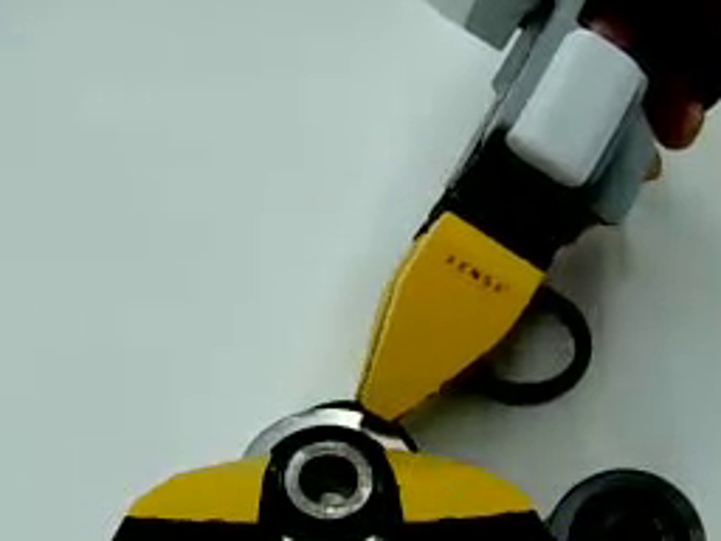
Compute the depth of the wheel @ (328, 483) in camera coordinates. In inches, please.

5.4

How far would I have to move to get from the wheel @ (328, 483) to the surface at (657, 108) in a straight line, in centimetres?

15.0

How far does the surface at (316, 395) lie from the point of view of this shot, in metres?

0.166

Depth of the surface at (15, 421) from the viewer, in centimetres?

14.9

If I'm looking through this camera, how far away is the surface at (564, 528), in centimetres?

11.9

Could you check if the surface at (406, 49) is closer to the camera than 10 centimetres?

No.

